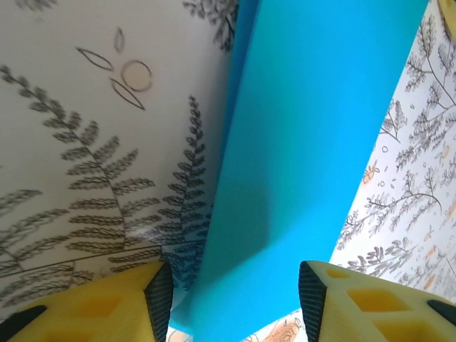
Q1. Describe the move, relative to the hand, that would put the fingertips at the teal paper near (325, 63). I need it in mm.
A1. 30 right, then 64 up, then 30 forward

